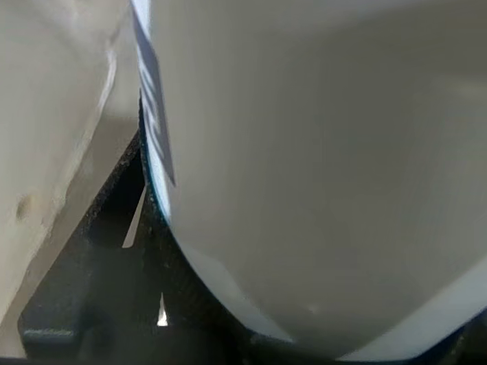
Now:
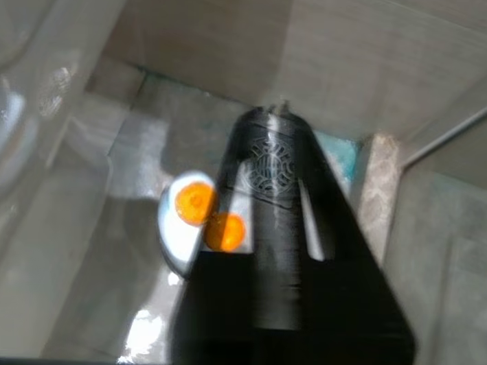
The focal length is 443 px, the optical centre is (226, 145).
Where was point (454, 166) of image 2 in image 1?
out of view
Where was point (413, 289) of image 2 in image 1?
out of view
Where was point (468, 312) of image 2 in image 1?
out of view
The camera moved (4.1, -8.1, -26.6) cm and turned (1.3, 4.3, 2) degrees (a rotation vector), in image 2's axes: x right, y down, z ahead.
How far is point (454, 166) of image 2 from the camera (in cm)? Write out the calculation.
In image 1: out of view, so can't triangulate
Depth by eye ≈ 59.0 cm
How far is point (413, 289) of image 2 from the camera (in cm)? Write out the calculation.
In image 1: out of view, so can't triangulate
Depth by eye ≈ 57.9 cm
